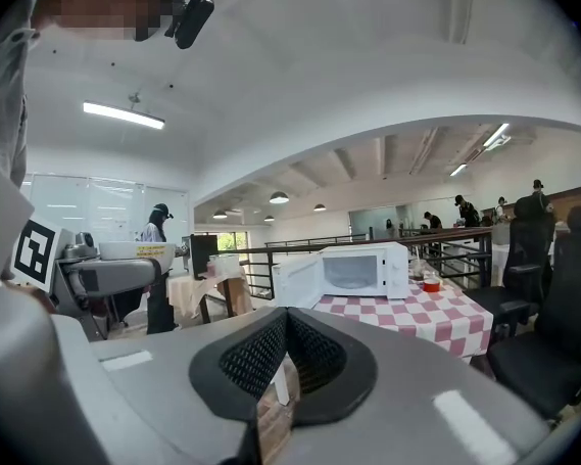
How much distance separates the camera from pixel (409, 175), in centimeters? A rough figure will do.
443 cm
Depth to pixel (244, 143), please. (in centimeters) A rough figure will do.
235 cm
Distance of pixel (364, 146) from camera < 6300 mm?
Yes
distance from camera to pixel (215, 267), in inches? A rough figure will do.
65 in
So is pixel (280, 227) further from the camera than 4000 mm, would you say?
Yes
